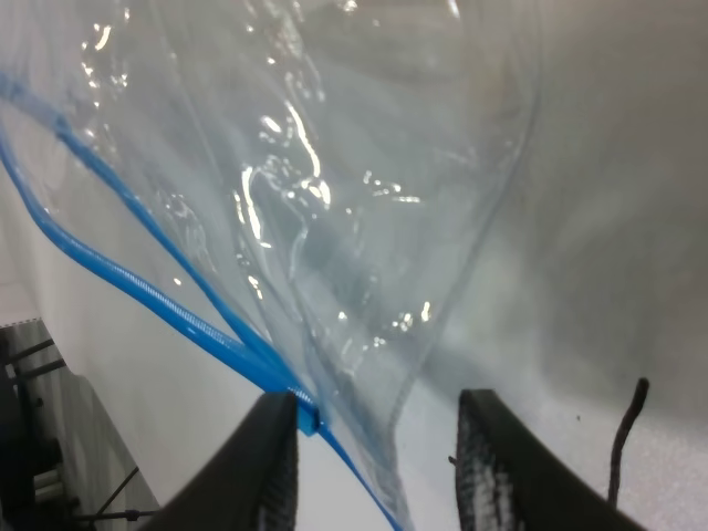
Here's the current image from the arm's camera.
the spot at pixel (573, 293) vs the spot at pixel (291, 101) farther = the spot at pixel (291, 101)
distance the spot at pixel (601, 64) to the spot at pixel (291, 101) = 10.4 centimeters
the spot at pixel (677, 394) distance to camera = 11.3 centimeters
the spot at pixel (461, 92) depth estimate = 13.5 centimeters
